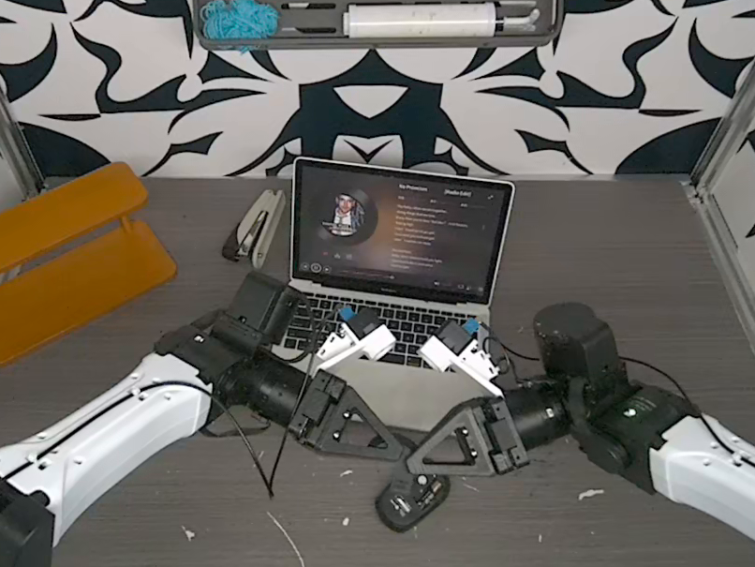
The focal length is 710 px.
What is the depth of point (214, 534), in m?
0.85
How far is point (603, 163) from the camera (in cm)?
124.0
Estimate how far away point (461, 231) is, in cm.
98.5
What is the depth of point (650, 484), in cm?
59.5
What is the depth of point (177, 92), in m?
1.13
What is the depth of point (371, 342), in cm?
70.0
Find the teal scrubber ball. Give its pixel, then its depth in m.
(244, 20), 0.920 m
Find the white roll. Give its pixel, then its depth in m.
(423, 20), 0.908 m
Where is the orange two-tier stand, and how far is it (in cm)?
(37, 265), 109.1 cm
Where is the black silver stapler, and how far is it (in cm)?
(255, 237), 110.3 cm
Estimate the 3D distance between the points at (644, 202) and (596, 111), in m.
0.18
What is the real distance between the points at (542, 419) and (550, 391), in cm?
2.9
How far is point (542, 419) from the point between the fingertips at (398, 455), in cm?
13.8
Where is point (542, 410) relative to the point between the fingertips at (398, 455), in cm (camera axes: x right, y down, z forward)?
13.3, -4.6, -1.2
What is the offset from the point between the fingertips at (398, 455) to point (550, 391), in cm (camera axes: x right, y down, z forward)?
14.3, -6.2, -0.2
